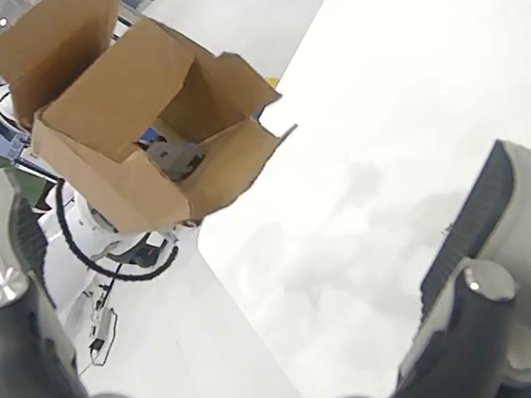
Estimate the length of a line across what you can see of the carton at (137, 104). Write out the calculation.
True span ≈ 13.5 cm
Edges: (34, 6), (236, 198)
Span in pixels = √((236 − 34)² + (198 − 6)²) = 279 px
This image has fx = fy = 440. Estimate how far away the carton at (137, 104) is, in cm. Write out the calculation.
Depth = focal length × true span ÷ span in pixels = 440 × 13.5 ÷ 279 = 21.3 cm
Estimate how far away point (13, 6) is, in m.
6.872
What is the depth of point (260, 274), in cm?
57.7
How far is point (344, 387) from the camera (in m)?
0.391
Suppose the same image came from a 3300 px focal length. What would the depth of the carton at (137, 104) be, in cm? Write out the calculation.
Depth = focal length × true span ÷ span in pixels = 3300 × 13.5 ÷ 279 = 159.7 cm
